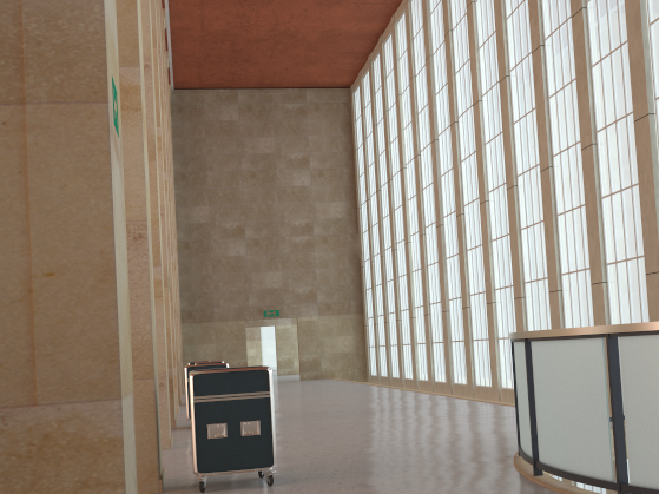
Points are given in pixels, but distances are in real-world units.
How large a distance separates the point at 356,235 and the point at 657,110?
4055 cm

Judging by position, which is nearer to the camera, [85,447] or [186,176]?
[85,447]

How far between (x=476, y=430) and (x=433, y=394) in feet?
49.4

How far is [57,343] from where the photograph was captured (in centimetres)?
728

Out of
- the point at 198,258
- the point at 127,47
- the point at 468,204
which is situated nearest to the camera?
the point at 127,47

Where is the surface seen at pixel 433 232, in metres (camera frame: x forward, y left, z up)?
(44.09, -4.41, 0.60)

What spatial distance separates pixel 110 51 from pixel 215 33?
147ft

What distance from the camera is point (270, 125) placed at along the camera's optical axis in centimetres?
6259

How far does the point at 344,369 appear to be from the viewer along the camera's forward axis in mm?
61630

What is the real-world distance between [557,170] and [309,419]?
9824 millimetres

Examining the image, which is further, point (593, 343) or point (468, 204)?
point (468, 204)

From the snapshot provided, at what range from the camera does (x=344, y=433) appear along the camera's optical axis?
21.0m

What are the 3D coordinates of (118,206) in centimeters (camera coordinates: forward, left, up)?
(800, 157, 30)

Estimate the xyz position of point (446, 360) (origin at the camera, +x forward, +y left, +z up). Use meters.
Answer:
(42.11, -4.75, -4.61)

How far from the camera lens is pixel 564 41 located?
2799 centimetres

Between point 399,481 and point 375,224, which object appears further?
point 375,224

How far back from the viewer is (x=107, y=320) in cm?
734

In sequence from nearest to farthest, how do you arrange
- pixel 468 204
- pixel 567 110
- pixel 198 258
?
1. pixel 567 110
2. pixel 468 204
3. pixel 198 258

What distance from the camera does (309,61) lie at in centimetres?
5734

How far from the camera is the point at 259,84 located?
61652 mm

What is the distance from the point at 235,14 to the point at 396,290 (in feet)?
49.9

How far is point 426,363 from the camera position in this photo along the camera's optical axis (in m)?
46.5

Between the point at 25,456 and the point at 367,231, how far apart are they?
5343 cm
